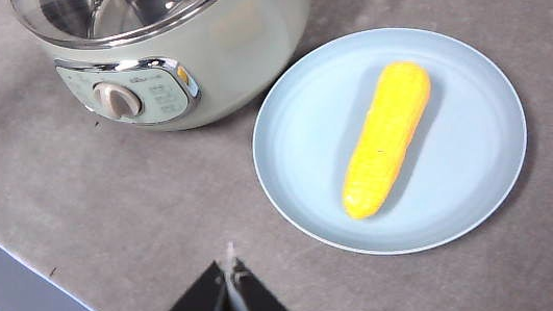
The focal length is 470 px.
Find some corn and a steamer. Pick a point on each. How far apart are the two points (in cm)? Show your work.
Corn: pixel (386, 136), depth ≈ 34.5 cm
Steamer: pixel (169, 17), depth ≈ 32.3 cm
Difference across the image ≈ 17.6 cm
Depth difference = 34.5 − 32.3 = 2.2 cm
Straight-line distance = √(difference across the image² + depth difference²) = √(17.6² + 2.2²) = 17.7 cm
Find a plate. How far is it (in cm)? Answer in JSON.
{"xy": [480, 120], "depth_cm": 36.4}
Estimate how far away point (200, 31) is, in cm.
33.5
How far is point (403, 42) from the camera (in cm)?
40.1
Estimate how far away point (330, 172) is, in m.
0.384
